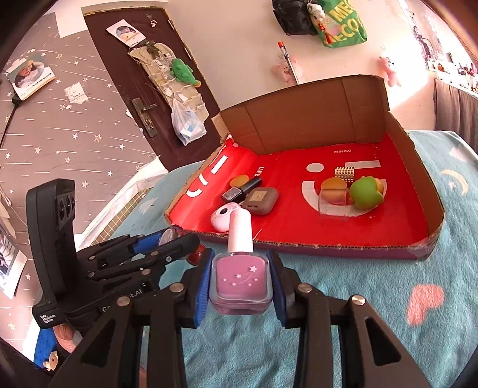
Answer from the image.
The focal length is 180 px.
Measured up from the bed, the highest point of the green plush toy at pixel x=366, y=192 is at 4.0 centimeters.
